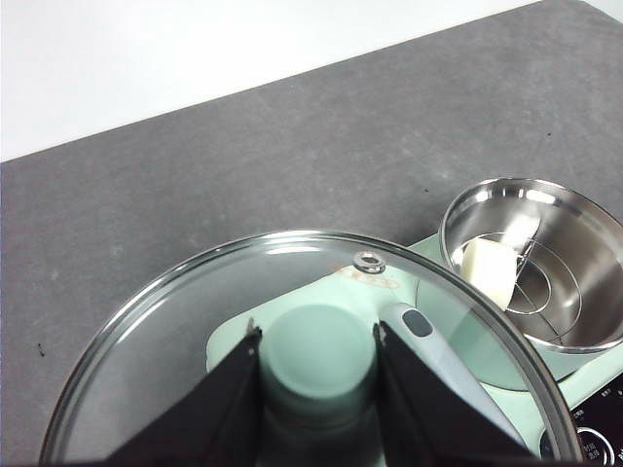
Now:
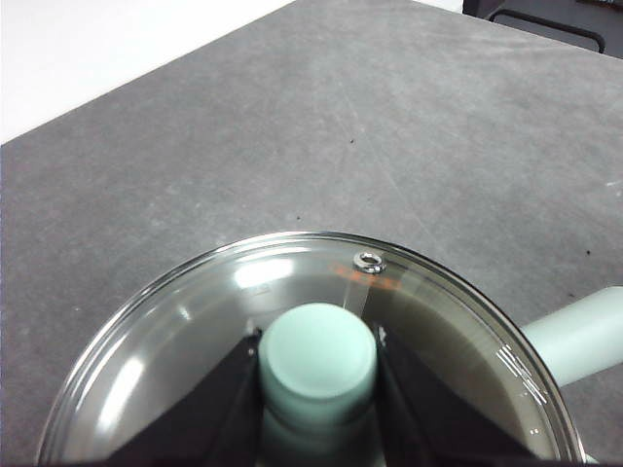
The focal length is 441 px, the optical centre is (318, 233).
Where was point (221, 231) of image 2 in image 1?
[446, 168]
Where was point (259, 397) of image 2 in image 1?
on the gripper
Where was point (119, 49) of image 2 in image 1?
[397, 21]
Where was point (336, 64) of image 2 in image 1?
[550, 70]
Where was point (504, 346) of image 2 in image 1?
moved
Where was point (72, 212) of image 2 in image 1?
[355, 129]
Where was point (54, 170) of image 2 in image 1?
[343, 98]
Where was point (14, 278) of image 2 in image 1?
[322, 158]
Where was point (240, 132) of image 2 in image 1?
[467, 105]
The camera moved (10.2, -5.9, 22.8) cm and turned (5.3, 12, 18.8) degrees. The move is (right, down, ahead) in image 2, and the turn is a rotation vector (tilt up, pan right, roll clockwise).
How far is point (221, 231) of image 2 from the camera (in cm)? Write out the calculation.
Same point in image 1: (446, 168)
Lens distortion: small
Corrected for the turn = (446, 168) rotated by (-5.3, -12, -18.8) degrees = (331, 189)
Disparity in x = 331 - 221 = 110 px
Pixels from centre = 331 - 318 = 13 px
Depth = (focal length * move right - pixels from centre * move ahead) / disparity = (441 * 10.2 - 13 * 22.8) / 110 = (4498.2 - 296.4) / 110 = 4201.8 / 110 = 38.2 cm
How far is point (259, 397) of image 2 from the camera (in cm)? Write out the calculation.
Same point in image 1: it moves with the camera, so can't triangulate
Depth by eye ≈ 11.2 cm
